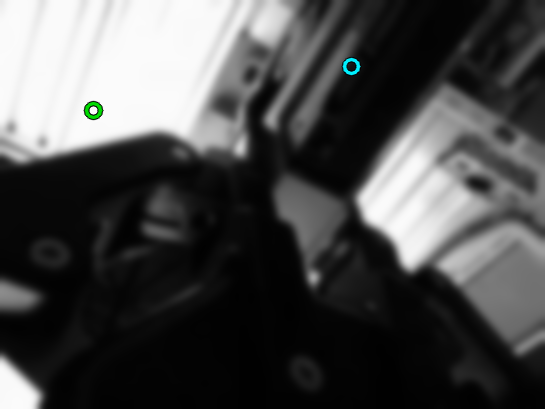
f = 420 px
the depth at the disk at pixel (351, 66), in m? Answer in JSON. {"estimate_m": 0.120}
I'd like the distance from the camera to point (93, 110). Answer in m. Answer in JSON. {"estimate_m": 0.498}
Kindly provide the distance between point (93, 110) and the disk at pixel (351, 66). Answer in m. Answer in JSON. {"estimate_m": 0.452}
